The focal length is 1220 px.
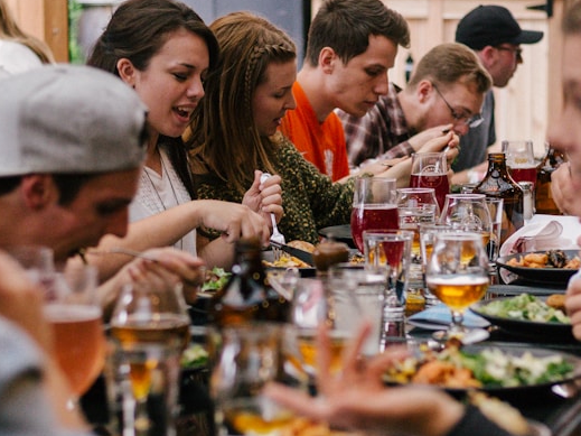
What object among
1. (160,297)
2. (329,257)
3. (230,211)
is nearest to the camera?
(160,297)

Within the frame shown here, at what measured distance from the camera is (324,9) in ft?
17.2

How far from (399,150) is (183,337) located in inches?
145

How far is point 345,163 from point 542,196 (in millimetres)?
1168

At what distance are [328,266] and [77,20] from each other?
6027 mm

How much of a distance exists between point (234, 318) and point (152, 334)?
0.36m

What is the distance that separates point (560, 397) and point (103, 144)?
29.8 inches

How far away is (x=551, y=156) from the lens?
15.7ft

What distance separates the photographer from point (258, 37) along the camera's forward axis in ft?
12.2

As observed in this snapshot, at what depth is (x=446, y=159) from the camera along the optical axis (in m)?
4.25

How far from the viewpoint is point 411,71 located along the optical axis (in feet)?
29.0

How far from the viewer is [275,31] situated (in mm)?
3824

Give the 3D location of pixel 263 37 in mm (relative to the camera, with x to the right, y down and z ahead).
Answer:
(-83, -554, 3738)

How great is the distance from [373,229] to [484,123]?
13.9ft

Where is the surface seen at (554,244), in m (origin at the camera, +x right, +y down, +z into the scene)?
(0.77, 0.08, 3.52)

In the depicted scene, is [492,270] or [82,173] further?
[492,270]

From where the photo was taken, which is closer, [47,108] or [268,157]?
[47,108]

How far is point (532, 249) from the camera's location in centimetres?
350

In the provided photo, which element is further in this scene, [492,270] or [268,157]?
[268,157]

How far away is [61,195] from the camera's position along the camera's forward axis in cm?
182

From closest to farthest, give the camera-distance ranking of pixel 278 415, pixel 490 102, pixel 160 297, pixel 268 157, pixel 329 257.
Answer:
pixel 278 415 → pixel 160 297 → pixel 329 257 → pixel 268 157 → pixel 490 102

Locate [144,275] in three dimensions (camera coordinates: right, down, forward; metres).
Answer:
(-0.24, 0.09, 2.01)

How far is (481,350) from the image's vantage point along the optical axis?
1974 millimetres
